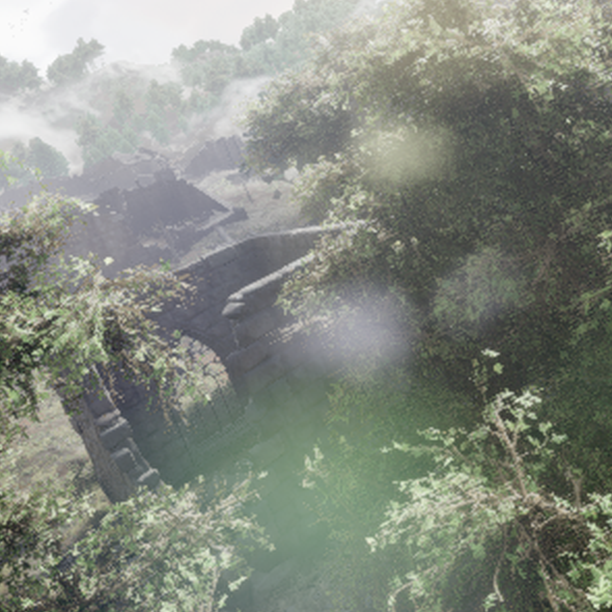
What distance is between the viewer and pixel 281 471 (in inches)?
476

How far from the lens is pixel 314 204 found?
80.0ft

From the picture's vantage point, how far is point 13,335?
5648 mm

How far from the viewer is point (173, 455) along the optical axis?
17.0m

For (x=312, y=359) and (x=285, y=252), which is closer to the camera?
(x=312, y=359)

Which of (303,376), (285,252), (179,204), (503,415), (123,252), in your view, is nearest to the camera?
(503,415)

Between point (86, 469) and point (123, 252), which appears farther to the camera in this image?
point (123, 252)

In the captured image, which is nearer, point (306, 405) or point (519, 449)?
point (519, 449)

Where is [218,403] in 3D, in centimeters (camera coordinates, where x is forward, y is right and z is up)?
(2014, -246, -274)

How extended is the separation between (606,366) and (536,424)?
1.34 meters

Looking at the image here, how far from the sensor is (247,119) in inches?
1035

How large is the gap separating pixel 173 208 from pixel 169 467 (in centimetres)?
4408

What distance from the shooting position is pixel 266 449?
38.9ft

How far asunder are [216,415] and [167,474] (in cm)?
181

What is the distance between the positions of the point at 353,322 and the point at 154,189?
53.8m

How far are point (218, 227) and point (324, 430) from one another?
38400mm

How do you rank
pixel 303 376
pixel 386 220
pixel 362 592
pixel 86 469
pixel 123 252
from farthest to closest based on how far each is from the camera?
pixel 123 252
pixel 86 469
pixel 303 376
pixel 362 592
pixel 386 220

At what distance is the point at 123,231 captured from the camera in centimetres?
4658

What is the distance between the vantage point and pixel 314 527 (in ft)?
41.0

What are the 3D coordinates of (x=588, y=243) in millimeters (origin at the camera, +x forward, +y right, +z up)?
(4707, 2087, 460)

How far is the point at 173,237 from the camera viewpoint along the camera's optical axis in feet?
160

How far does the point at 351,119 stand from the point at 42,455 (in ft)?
43.7

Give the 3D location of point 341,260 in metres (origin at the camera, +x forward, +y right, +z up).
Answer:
(9.05, 0.49, 0.64)
